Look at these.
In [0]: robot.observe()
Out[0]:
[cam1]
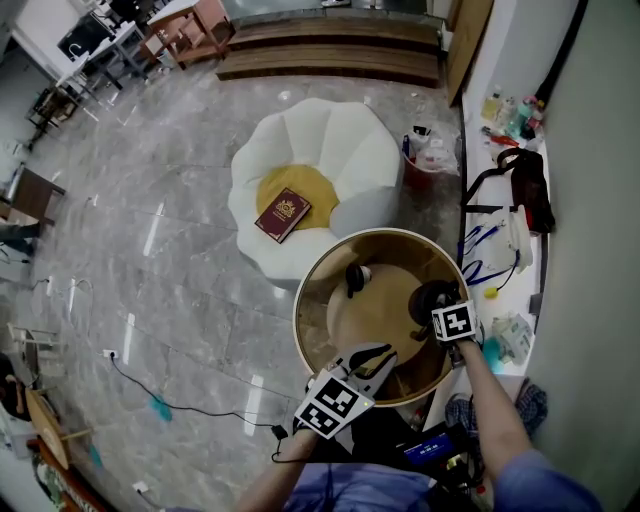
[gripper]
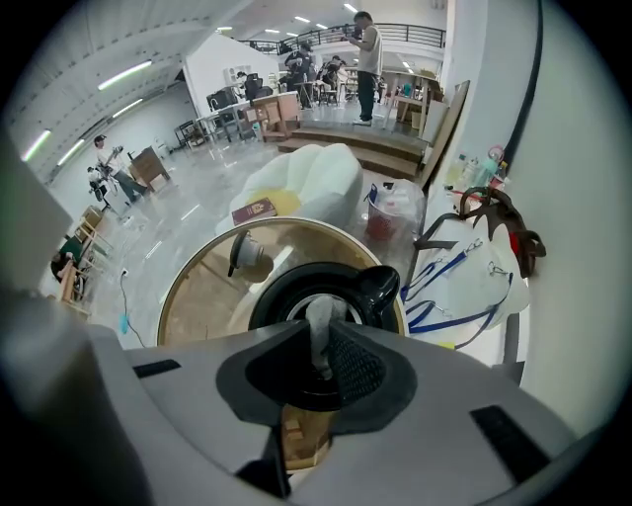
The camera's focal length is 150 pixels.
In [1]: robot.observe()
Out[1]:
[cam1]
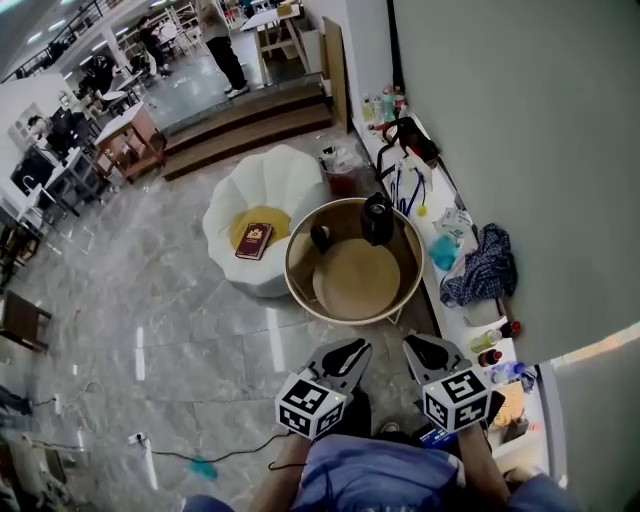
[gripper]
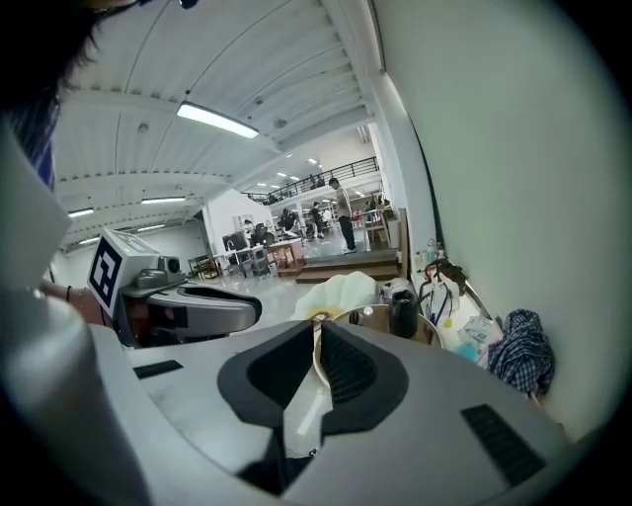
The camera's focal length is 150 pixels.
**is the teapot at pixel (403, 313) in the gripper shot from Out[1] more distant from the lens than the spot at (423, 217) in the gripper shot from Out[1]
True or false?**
False.

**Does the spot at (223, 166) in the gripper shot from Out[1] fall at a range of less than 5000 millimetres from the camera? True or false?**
True.

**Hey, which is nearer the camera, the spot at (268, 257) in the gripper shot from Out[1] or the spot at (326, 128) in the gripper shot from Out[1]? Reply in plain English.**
Of the spot at (268, 257) in the gripper shot from Out[1] and the spot at (326, 128) in the gripper shot from Out[1], the shallower in depth is the spot at (326, 128) in the gripper shot from Out[1].

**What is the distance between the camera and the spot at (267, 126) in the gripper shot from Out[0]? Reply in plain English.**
From the lens, the spot at (267, 126) in the gripper shot from Out[0] is about 2117 millimetres away.

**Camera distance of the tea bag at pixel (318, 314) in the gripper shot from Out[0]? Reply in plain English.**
The range from the camera to the tea bag at pixel (318, 314) in the gripper shot from Out[0] is 105 millimetres.

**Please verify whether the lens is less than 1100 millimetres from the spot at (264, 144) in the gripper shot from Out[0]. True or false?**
False.

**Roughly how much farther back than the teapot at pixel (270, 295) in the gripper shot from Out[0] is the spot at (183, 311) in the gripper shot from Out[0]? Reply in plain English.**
The depth offset of the spot at (183, 311) in the gripper shot from Out[0] relative to the teapot at pixel (270, 295) in the gripper shot from Out[0] is 221 millimetres.

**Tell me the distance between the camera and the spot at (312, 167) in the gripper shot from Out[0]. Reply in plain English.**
The depth of the spot at (312, 167) in the gripper shot from Out[0] is 810 millimetres.

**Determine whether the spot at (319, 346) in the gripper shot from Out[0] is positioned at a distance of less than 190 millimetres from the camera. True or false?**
True.

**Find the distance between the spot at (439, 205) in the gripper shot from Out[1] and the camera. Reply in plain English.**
Along the camera's viewing axis, the spot at (439, 205) in the gripper shot from Out[1] is 1071 millimetres out.

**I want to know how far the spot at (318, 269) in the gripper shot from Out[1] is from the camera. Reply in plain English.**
In camera coordinates, the spot at (318, 269) in the gripper shot from Out[1] has a depth of 2916 millimetres.

